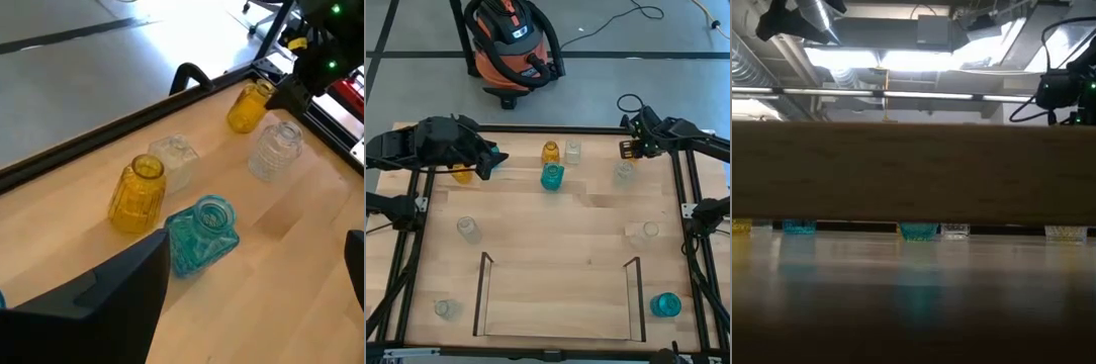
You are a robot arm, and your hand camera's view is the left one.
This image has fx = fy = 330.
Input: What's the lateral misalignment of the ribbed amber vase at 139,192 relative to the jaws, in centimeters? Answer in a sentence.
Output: The left-right offset of the ribbed amber vase at 139,192 with respect to the end effector is 11.3 centimeters left.
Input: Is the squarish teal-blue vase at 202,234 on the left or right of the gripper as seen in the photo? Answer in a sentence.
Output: Relative to my fingers, the squarish teal-blue vase at 202,234 is on my left.
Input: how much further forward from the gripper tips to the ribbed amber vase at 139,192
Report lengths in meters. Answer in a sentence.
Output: To be level with the ribbed amber vase at 139,192, the gripper must still advance 0.256 meters.
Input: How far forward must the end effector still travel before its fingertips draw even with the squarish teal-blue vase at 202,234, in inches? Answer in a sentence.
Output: The squarish teal-blue vase at 202,234 lies ahead of the gripper tips, along the gripper axis, by 8.6 inches.
